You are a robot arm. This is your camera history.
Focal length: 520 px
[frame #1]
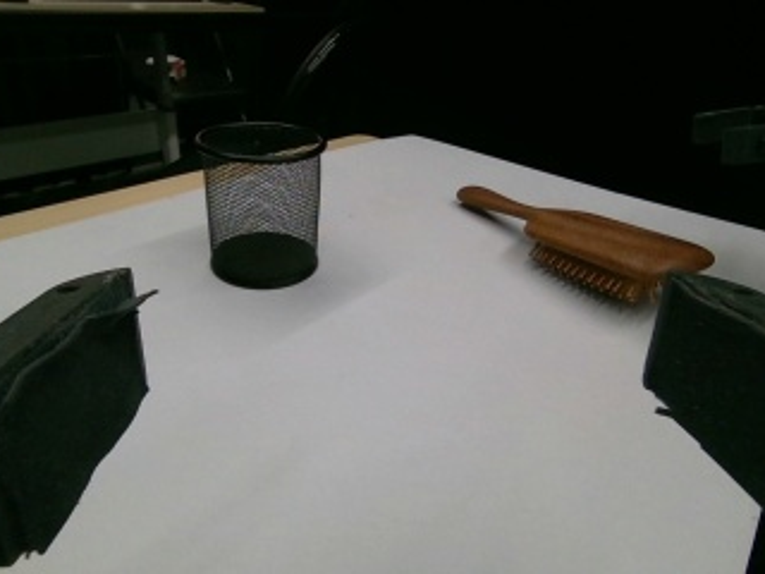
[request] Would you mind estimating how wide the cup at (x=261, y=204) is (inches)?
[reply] A grasp on the cup at (x=261, y=204) requires a jaw opening of about 3.1 inches.
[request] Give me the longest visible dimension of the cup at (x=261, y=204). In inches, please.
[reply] The span of the cup at (x=261, y=204) along its longest direction is 5.0 inches.
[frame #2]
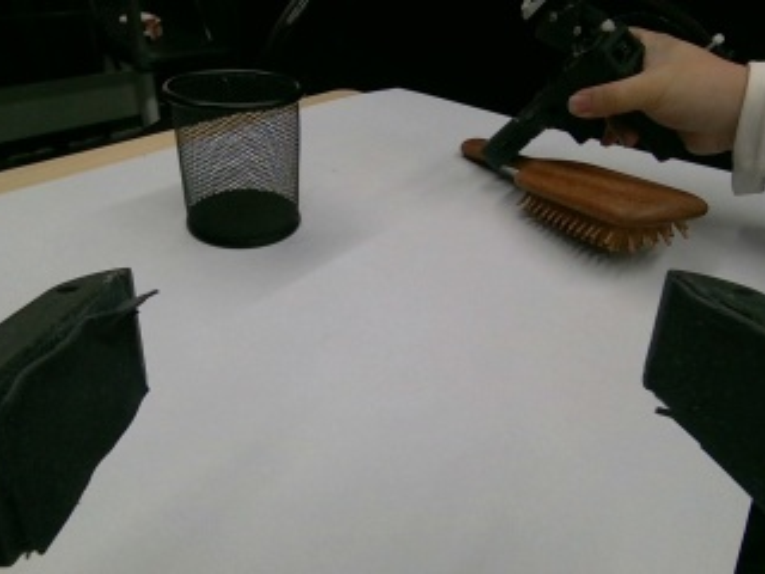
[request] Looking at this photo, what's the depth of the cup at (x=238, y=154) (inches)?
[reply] Relative to the camera, the cup at (x=238, y=154) sits at a depth of 12.6 inches.
